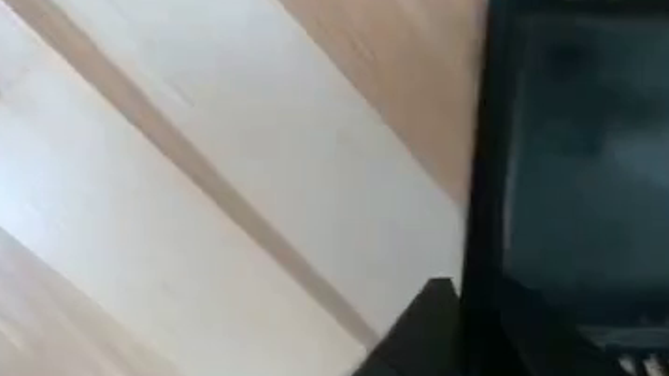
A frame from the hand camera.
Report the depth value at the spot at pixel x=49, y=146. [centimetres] around 15.6 centimeters
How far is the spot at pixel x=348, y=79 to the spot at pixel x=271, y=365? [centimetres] around 8.8 centimeters
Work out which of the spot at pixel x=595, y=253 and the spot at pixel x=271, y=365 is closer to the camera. the spot at pixel x=595, y=253
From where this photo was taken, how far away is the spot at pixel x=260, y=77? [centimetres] around 14.2 centimeters
